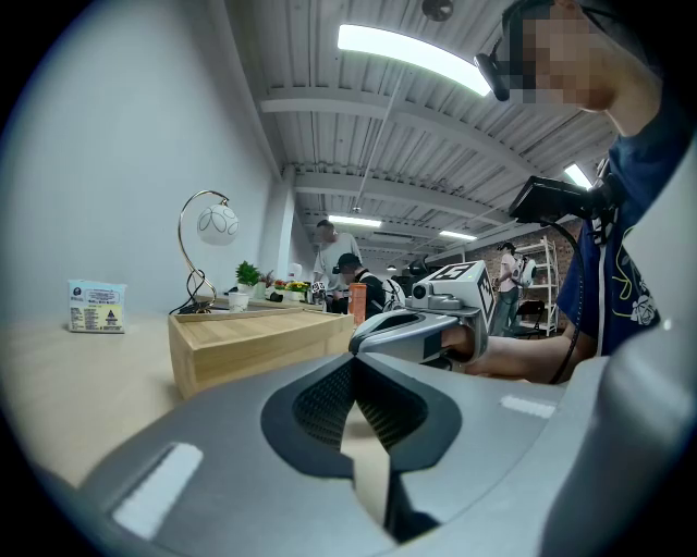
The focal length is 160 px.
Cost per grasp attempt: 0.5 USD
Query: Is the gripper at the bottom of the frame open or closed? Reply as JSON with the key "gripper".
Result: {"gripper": "open"}
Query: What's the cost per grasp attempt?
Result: 0.5 USD per attempt
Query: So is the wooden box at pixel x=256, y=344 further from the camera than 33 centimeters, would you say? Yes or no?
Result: no
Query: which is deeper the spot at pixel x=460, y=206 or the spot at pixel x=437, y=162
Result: the spot at pixel x=460, y=206
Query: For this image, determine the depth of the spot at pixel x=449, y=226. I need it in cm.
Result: 379 centimeters
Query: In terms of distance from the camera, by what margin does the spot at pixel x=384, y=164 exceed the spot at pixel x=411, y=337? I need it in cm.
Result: 216 centimeters
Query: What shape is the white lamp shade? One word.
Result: round
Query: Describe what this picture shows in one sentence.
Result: A fisheye view from a gripper over a light tabletop with a wooden box, a lamp and small plants, with a person wearing head-mounted gear on the right and other people in the background of a workshop-like room.
